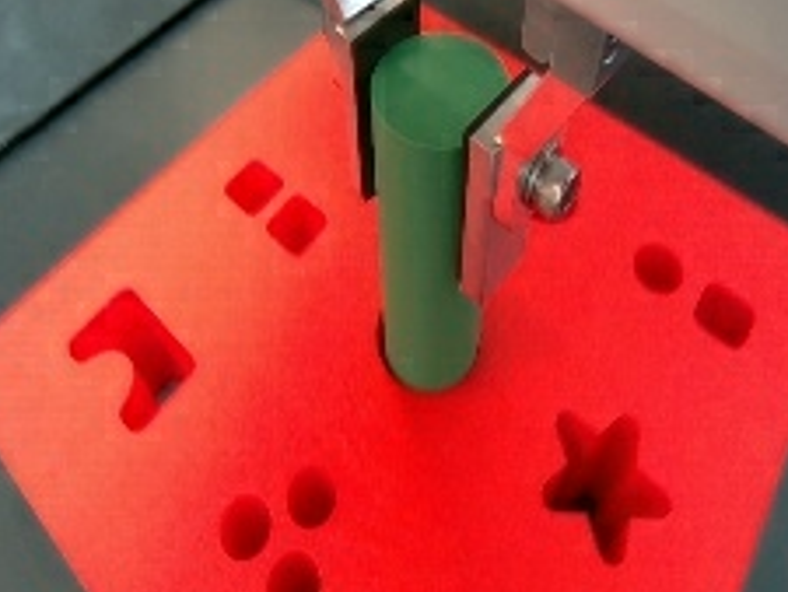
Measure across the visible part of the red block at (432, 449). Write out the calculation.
Actual span ≈ 24.5 cm
Edge pixels: (14, 310), (752, 556)
Span in pixels = √((752 − 14)² + (556 − 310)²) = 778 px
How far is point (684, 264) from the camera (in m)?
0.198
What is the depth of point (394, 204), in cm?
13.1
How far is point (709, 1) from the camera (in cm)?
6.7
